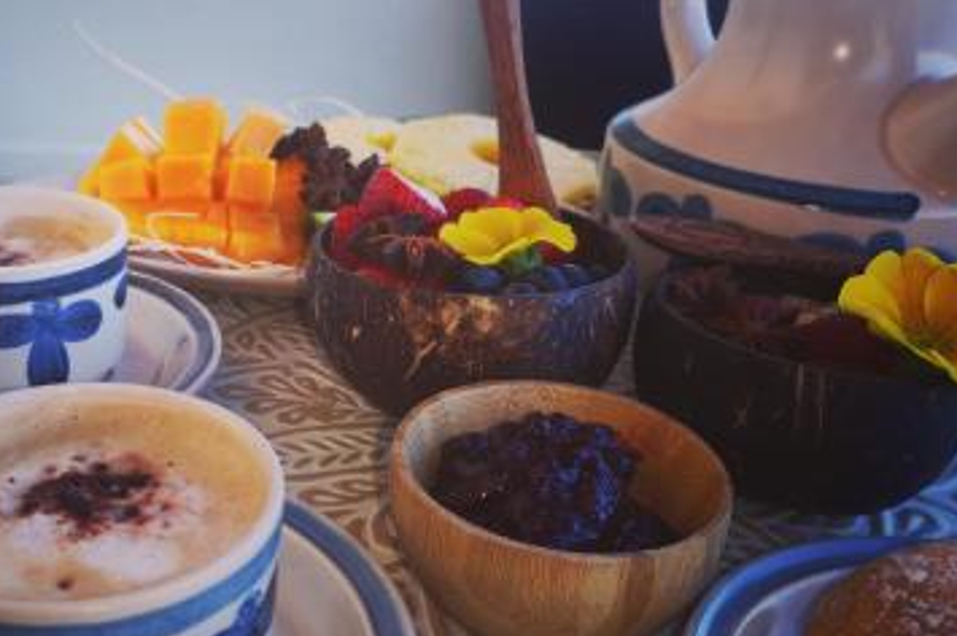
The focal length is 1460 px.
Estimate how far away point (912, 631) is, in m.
0.378
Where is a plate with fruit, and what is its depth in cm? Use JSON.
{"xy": [279, 184], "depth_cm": 66.3}
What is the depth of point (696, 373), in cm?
46.7
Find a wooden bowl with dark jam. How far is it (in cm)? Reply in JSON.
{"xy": [556, 513], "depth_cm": 40.8}
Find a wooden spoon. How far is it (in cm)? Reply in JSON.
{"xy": [508, 52], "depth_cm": 56.4}
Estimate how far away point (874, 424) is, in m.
0.442
